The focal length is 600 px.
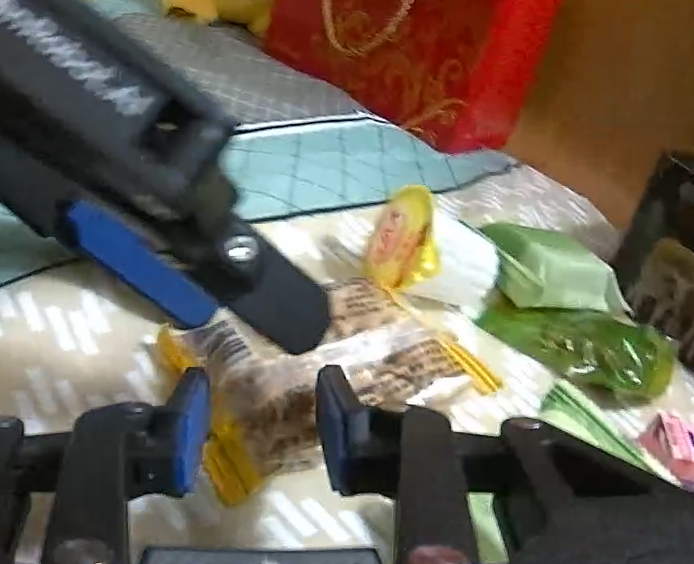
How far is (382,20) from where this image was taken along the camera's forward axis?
376 millimetres

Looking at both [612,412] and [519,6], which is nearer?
[612,412]

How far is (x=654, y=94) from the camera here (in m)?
0.360

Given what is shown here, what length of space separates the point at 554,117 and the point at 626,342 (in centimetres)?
24.5

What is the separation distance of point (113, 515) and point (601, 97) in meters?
0.415

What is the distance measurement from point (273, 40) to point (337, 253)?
0.256 meters

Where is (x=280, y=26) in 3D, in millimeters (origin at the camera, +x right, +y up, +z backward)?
(-48, 196, -433)

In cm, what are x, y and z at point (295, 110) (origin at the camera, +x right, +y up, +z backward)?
(-3.0, 10.4, -35.7)

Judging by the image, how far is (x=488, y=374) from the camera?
0.726 ft

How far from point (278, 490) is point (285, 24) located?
370 millimetres

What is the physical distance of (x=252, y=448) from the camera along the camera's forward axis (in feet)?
0.512

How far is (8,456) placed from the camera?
0.074 m

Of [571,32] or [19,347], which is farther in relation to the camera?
[571,32]

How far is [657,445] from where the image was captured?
18.8 centimetres

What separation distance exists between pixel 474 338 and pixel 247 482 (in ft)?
0.387

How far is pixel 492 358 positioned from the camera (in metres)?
0.231

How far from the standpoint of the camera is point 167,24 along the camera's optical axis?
0.442 metres

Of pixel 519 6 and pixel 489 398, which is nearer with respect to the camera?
pixel 489 398

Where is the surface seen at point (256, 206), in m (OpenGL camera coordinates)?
(-0.041, 0.034, -0.270)

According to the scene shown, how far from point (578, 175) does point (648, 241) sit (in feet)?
0.553

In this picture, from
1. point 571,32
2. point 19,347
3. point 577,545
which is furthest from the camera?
point 571,32

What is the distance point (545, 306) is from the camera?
0.245 meters

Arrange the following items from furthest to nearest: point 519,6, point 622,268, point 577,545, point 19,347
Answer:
point 519,6, point 622,268, point 19,347, point 577,545
